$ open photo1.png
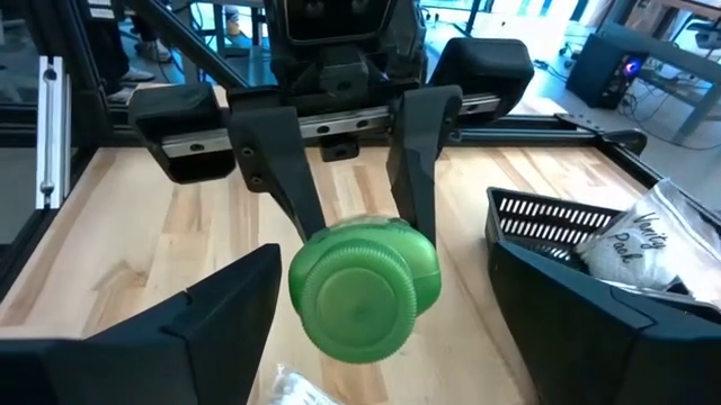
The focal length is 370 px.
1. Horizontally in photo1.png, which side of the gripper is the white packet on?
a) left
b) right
b
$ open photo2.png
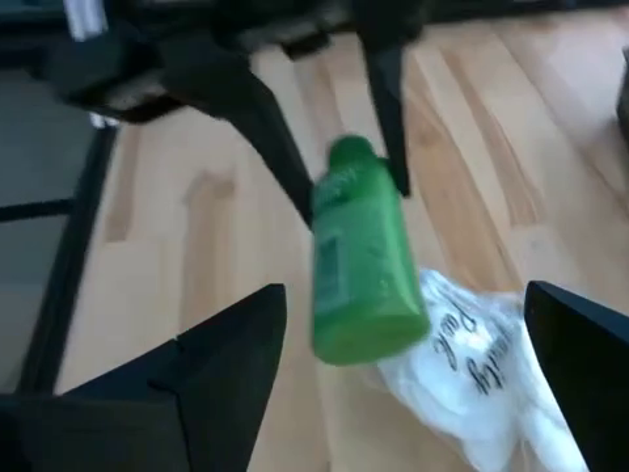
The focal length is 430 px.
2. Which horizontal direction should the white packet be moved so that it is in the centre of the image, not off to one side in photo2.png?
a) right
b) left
b
